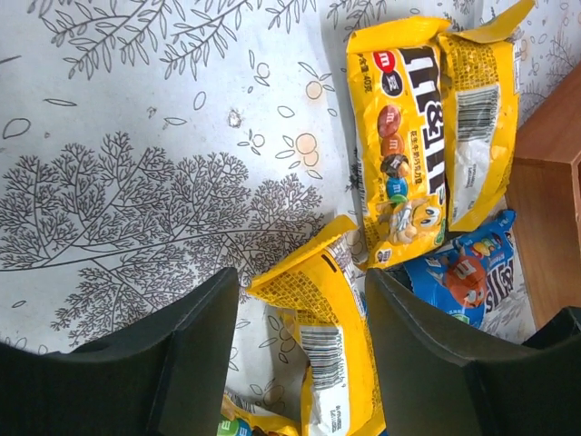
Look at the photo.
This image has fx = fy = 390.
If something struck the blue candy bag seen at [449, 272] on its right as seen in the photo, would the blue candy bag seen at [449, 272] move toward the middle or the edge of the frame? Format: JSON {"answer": "the middle"}
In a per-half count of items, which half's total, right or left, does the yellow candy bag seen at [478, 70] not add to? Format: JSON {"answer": "left"}
